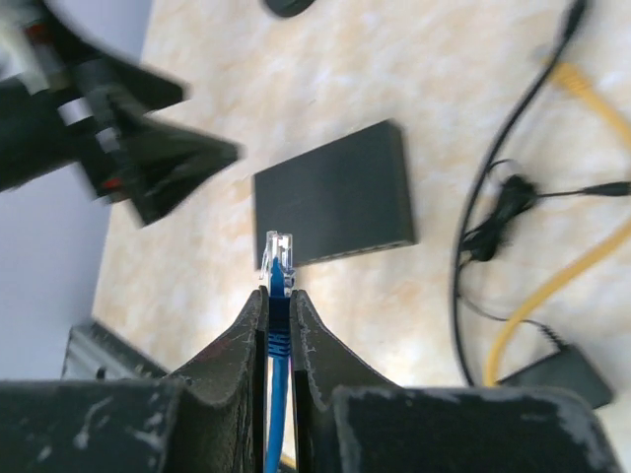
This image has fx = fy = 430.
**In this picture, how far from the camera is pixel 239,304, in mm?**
approximately 460 millimetres

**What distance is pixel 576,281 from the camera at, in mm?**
approximately 269 millimetres

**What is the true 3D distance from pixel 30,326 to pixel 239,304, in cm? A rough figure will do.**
approximately 46 centimetres

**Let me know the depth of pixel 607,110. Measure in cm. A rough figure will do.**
approximately 27 centimetres

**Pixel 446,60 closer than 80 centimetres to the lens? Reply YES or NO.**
YES

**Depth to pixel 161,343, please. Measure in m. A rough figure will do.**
approximately 0.55 metres

